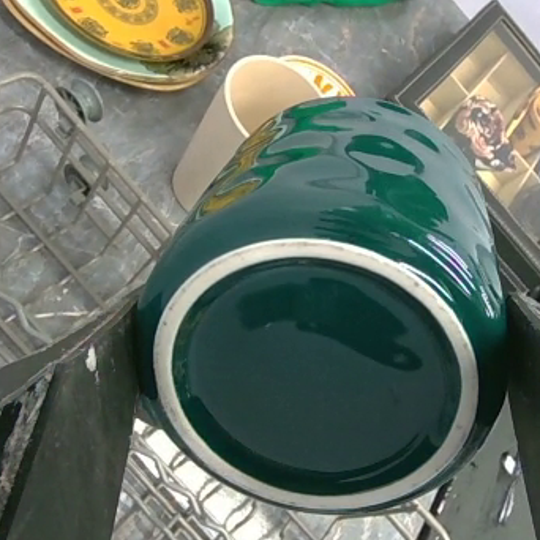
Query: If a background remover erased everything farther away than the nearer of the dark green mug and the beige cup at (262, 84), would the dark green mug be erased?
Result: no
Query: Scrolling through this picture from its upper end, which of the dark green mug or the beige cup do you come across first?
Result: the beige cup
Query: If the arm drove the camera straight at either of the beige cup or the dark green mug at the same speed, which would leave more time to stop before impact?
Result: the beige cup
